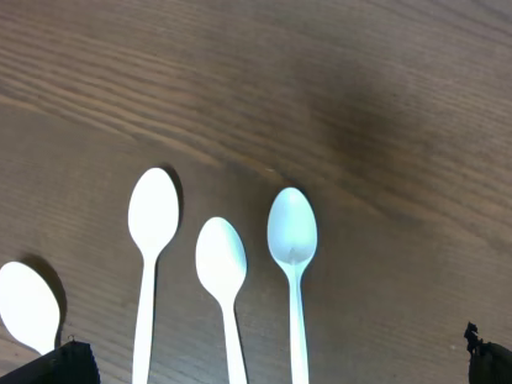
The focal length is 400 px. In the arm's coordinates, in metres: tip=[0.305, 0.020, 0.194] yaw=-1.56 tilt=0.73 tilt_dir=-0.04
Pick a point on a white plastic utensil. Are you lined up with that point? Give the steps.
White plastic utensil: pixel (26, 303)
Spot straight below the gripper: (262, 343)
Offset right in the image ≈ -0.169 m
Offset up in the image ≈ 0.025 m
Image right, in the arm's axes = (cos(yaw), sin(yaw)) = (cos(-1.56), sin(-1.56)) = (0.011, -1.000)
Image up, in the arm's axes = (-sin(yaw), cos(yaw)) = (1.000, 0.011)
Move = offset right * image right + offset up * image up = -0.169 * (0.011, -1.000) + 0.025 * (1.000, 0.011) = (0.023, 0.169) m
Goal = tip + move = (0.305, 0.020) + (0.023, 0.169) = (0.328, 0.189) m
Length of the move = sqrt(0.023^2 + 0.169^2) = 0.171 m
Lined up (within 0.02 m)? 0.171 >= 0.02, so no
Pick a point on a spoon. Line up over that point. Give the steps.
Spoon: pixel (293, 235)
Spot straight below the gripper: (262, 343)
Offset right in the image ≈ 0.021 m
Offset up in the image ≈ 0.078 m
Image right, in the arm's axes = (cos(yaw), sin(yaw)) = (cos(-1.56), sin(-1.56)) = (0.011, -1.000)
Image up, in the arm's axes = (-sin(yaw), cos(yaw)) = (1.000, 0.011)
Move = offset right * image right + offset up * image up = 0.021 * (0.011, -1.000) + 0.078 * (1.000, 0.011) = (0.078, -0.020) m
Goal = tip + move = (0.305, 0.020) + (0.078, -0.020) = (0.383, 0.000) m
Length of the move = sqrt(0.078^2 + (-0.020)^2) = 0.081 m
Lined up to begin with (within 0.02 m)? 0.081 >= 0.02, so no
